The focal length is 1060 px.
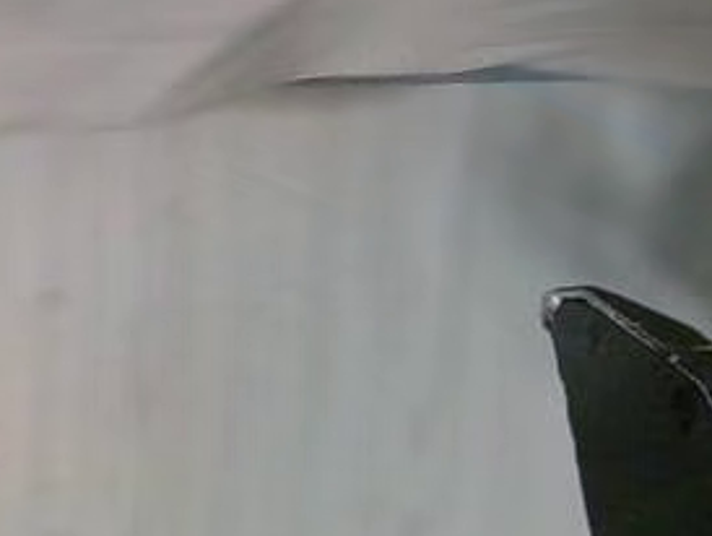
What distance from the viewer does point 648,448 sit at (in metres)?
0.10

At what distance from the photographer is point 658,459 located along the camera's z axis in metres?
0.09

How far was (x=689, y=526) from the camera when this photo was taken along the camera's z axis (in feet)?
0.29

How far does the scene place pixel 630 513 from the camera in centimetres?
9.9

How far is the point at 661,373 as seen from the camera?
0.310 ft
